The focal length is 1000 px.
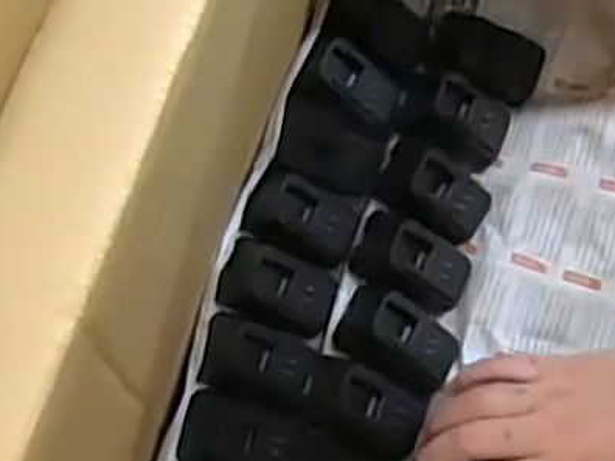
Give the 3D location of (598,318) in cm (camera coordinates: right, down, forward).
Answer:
(16.8, 5.1, 59.1)

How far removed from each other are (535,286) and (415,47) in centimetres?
15.9

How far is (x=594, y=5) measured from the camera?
0.645m

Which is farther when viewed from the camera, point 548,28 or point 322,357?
point 548,28

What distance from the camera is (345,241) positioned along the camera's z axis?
0.598m

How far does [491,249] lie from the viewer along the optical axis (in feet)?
1.981

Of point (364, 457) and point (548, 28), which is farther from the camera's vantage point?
point (548, 28)

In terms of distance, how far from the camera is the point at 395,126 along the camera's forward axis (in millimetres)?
602

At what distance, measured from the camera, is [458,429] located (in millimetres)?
518

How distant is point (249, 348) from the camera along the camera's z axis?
559 millimetres

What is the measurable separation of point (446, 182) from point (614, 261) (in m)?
0.108

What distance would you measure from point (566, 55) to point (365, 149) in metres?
0.144

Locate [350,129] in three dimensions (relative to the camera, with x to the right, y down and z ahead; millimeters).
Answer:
(25, -60, 593)

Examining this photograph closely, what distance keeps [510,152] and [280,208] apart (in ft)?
0.501

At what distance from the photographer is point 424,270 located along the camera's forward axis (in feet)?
1.900

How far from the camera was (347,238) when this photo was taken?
0.599 m

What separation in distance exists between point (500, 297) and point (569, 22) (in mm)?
181

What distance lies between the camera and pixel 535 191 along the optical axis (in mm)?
611

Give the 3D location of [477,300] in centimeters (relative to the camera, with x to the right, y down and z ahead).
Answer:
(10.0, 4.1, 59.8)

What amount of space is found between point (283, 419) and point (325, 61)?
20.9 centimetres
